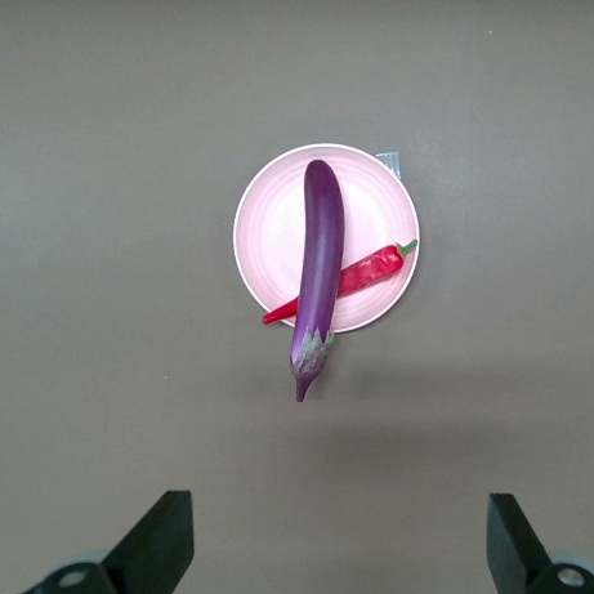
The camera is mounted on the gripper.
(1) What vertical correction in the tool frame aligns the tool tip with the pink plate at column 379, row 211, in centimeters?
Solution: 13.9 centimeters up
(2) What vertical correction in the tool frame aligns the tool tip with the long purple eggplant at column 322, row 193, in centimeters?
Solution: 15.3 centimeters up
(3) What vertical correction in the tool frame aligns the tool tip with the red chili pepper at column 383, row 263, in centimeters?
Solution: 8.4 centimeters up
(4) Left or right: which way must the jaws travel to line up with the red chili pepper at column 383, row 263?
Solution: Right
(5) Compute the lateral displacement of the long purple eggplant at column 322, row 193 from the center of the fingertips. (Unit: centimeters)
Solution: 4.1 centimeters to the left
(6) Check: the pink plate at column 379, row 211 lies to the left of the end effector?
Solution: No
